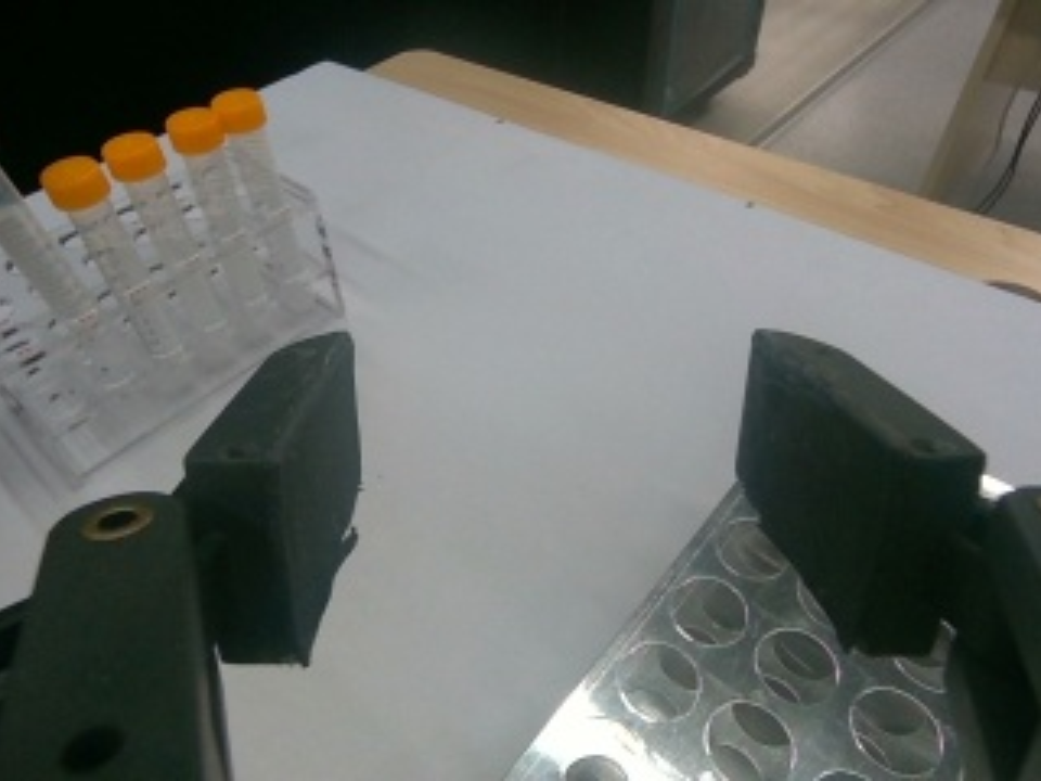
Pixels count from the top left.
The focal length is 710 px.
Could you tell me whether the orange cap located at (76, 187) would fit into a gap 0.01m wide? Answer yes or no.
No.
